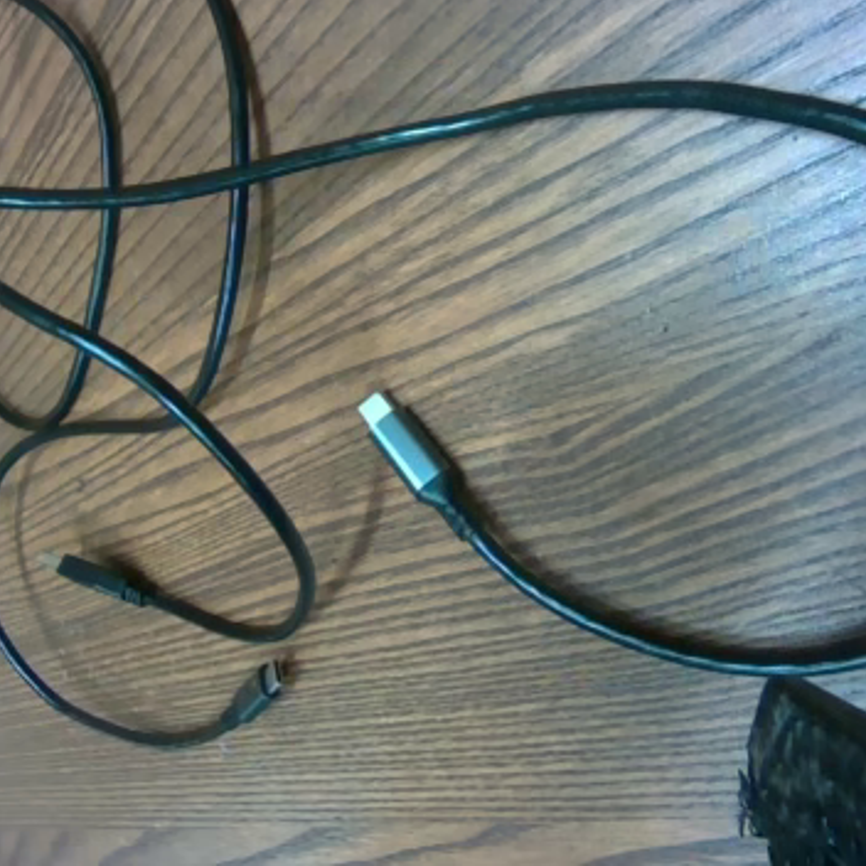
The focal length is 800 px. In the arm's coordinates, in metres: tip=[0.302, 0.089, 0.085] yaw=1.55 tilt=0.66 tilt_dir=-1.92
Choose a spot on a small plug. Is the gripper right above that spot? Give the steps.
Small plug: at (114, 581)
Spot straight below the gripper: (637, 498)
Error right in the picture ≈ -0.180 m
Error up in the picture ≈ -0.067 m
Picture right, in the arm's axes = (cos(yaw), sin(yaw)) = (cos(1.55), sin(1.55)) = (0.021, 1.000)
Picture up, in the arm's axes = (-sin(yaw), cos(yaw)) = (-1.000, 0.021)
Move = error right × picture right + error up × picture up = -0.180 × (0.021, 1.000) + (-0.067) × (-1.000, 0.021) = (0.063, -0.181) m
Goal = tip + move = (0.302, 0.089) + (0.063, -0.181) = (0.365, -0.092) m
Distance to move = √(0.063² + (-0.181)²) = 0.192 m
Lined up (within 0.02 m)? 0.192 ≥ 0.02, so no
